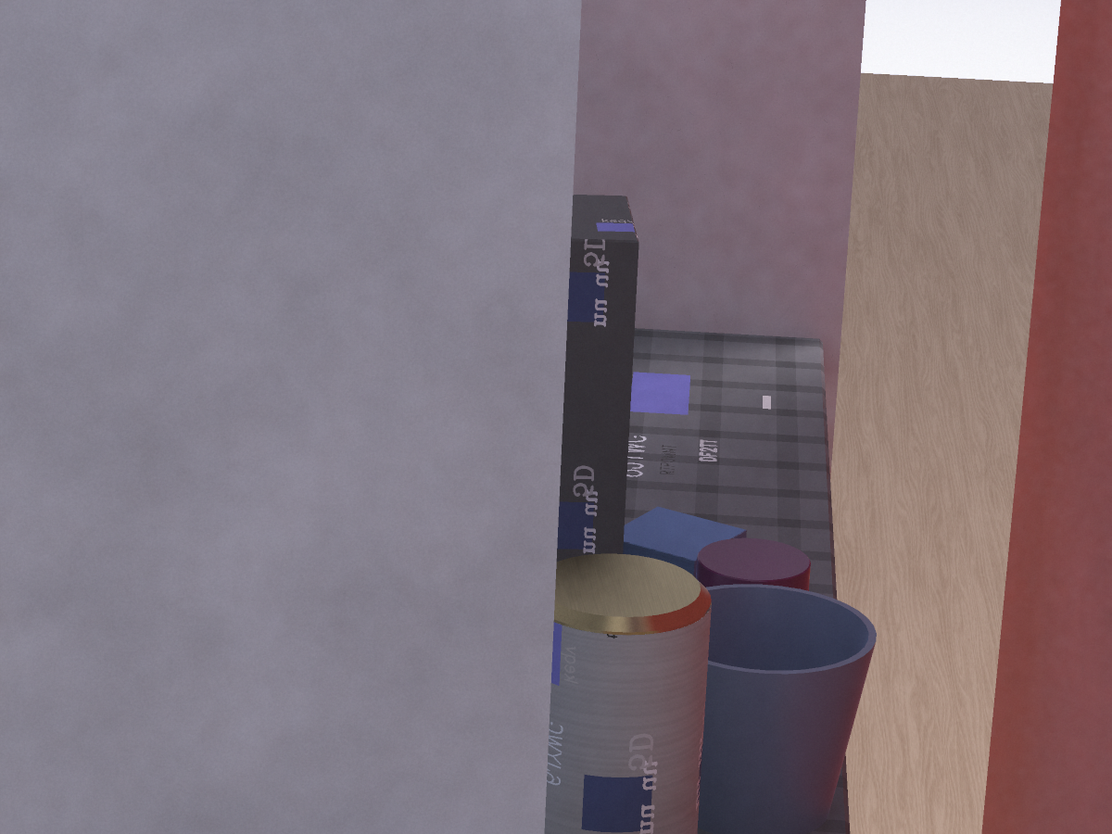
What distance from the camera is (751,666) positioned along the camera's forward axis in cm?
127.5

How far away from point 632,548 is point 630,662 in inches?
10.70

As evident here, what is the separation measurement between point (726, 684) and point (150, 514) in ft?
0.901

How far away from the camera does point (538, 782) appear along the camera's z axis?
1066 millimetres

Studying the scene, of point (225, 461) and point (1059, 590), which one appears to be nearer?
point (225, 461)

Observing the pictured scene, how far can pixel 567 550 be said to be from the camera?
1319 millimetres

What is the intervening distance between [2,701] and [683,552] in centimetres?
42.5

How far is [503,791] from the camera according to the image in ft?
3.493

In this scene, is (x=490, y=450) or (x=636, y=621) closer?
(x=490, y=450)

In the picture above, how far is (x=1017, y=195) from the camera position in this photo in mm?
4974

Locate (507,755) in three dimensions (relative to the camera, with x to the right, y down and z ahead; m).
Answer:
(-0.016, 0.111, 1.060)

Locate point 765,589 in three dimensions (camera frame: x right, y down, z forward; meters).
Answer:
(0.082, 0.068, 1.269)

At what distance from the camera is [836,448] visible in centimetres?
386.8

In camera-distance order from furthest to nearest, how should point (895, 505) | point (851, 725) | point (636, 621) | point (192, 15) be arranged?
point (895, 505)
point (851, 725)
point (636, 621)
point (192, 15)

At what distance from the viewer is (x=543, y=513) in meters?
1.033

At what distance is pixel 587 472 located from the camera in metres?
1.307

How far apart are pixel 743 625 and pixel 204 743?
298mm
